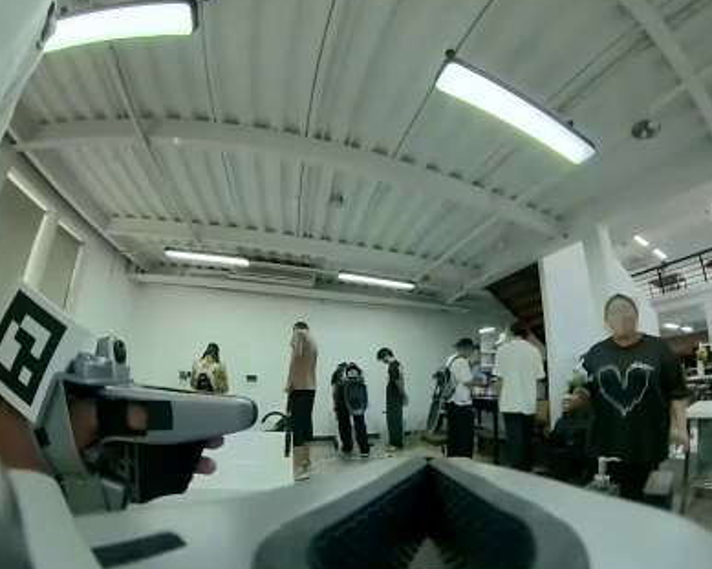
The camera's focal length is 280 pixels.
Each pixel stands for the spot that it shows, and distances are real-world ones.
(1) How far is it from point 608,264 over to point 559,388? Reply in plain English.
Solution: Point 608,264 and point 559,388 are 1.31 m apart.
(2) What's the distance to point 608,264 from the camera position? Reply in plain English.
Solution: The distance between the camera and point 608,264 comes out to 1.77 m.
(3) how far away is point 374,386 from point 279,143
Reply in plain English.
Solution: Between point 279,143 and point 374,386, the distance is 3.45 m.
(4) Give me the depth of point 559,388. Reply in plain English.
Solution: Along the camera's viewing axis, point 559,388 is 2.09 m out.
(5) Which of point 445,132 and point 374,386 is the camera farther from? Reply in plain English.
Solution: Of point 445,132 and point 374,386, the more remote from the camera is point 374,386.
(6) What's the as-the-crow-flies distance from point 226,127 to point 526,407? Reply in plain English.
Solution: Straight-line distance, point 226,127 to point 526,407: 3.10 m.
